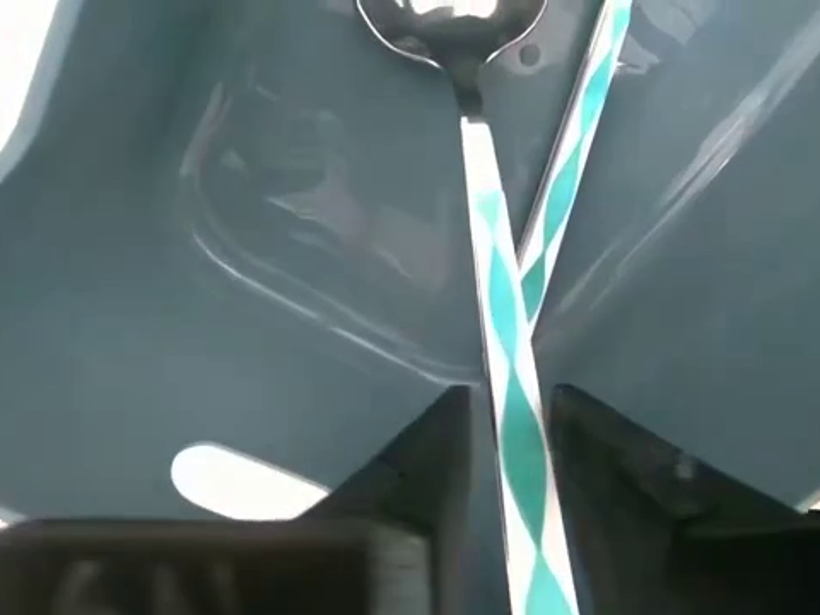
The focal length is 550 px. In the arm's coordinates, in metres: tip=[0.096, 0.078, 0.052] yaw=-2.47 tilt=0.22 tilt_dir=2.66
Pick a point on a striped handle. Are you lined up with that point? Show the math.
Striped handle: at (552, 205)
Where the gripper would land: (507, 404)
Offset right in the picture ≈ 0.019 m
Offset up in the picture ≈ 0.021 m
Picture right, in the arm's axes = (cos(yaw), sin(yaw)) = (cos(-2.47), sin(-2.47)) = (-0.783, -0.622)
Picture up, in the arm's axes = (-sin(yaw), cos(yaw)) = (0.622, -0.783)
Move = offset right × picture right + offset up × picture up = 0.019 × (-0.783, -0.622) + 0.021 × (0.622, -0.783) = (-0.002, -0.028) m
Target = tip + move = (0.096, 0.078) + (-0.002, -0.028) = (0.094, 0.050) m
Distance to move = √((-0.002)² + (-0.028)²) = 0.028 m
Lined up (within 0.02 m)? 0.028 ≥ 0.02, so no
